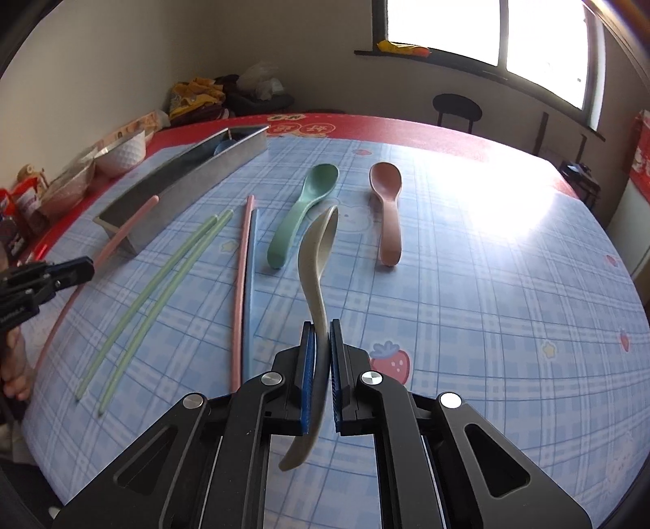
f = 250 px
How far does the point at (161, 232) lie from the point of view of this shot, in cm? 23.8
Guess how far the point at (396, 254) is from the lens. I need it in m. 0.185
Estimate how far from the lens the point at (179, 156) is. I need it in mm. 303
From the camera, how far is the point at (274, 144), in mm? 388
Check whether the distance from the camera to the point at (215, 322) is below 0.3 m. yes
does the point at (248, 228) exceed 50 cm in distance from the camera no
